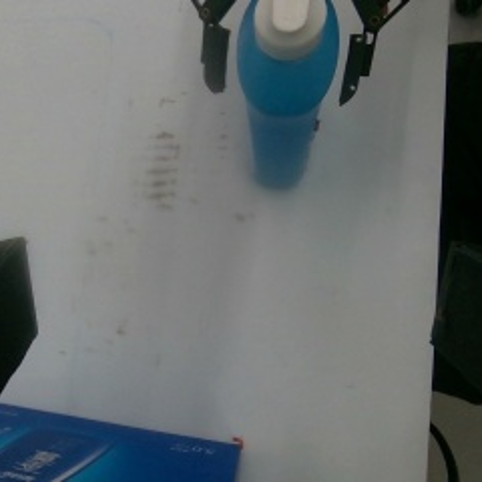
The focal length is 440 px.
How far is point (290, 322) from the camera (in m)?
0.36
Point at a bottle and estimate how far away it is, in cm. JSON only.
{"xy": [288, 47], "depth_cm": 19.7}
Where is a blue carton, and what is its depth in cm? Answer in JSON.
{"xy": [33, 446], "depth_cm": 31.0}
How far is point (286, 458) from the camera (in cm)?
35.0
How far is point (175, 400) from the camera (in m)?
0.37
